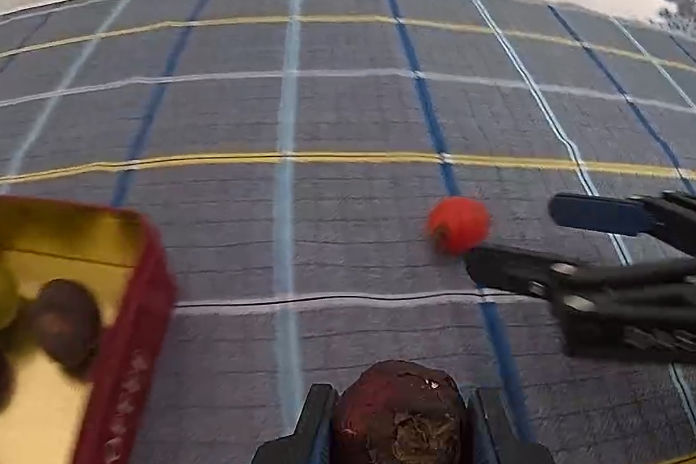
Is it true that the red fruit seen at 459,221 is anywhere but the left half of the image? yes
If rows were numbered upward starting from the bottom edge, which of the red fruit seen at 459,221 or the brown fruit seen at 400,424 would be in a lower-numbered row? the brown fruit
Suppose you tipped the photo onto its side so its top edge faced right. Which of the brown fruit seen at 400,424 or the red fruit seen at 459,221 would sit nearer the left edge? the brown fruit
